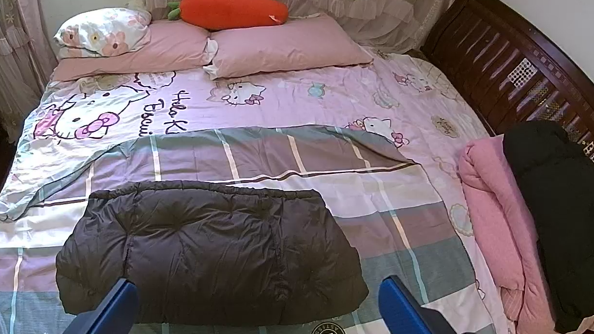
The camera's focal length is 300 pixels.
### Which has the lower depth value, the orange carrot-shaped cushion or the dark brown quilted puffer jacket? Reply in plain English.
The nearer one is the dark brown quilted puffer jacket.

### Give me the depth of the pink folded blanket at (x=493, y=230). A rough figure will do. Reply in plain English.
Estimated at 69cm.

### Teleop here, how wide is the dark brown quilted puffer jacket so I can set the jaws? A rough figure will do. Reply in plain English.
Probably around 29cm.

